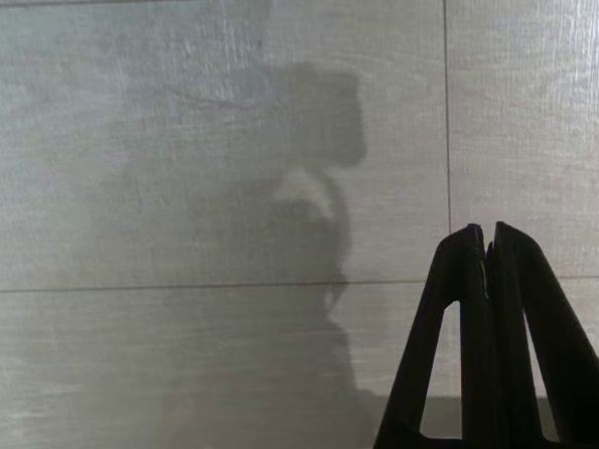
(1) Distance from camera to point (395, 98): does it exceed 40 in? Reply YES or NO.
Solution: NO.
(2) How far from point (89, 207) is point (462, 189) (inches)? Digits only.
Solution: 10.5
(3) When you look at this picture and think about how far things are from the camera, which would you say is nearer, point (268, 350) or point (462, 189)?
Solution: point (462, 189)
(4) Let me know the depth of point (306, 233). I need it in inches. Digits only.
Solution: 18.8
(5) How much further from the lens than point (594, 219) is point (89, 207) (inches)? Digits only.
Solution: 3.1
